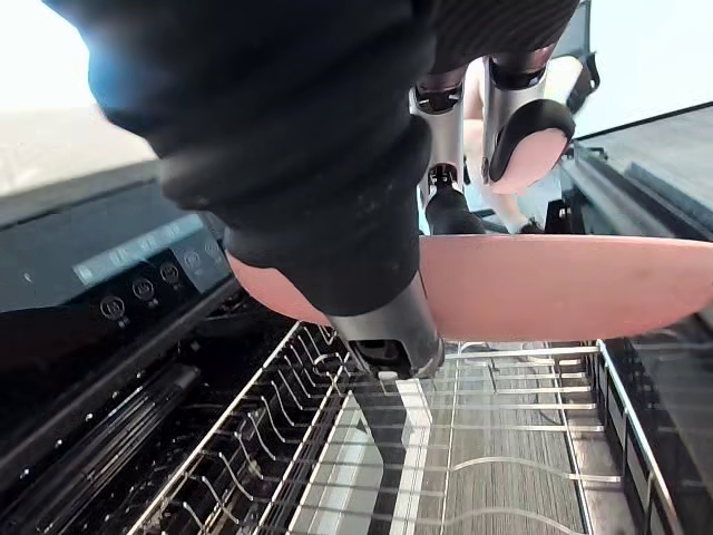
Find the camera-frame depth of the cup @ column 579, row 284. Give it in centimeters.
That's 8.6 centimeters.
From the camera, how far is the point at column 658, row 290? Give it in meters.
About 0.080 meters from the camera.
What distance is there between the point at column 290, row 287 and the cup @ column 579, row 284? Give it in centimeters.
My estimate is 8.3 centimeters.
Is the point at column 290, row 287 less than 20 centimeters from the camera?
yes
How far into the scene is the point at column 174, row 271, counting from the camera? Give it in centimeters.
I'd estimate 26.4 centimeters.
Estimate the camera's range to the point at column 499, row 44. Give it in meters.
Depth: 0.069 meters.
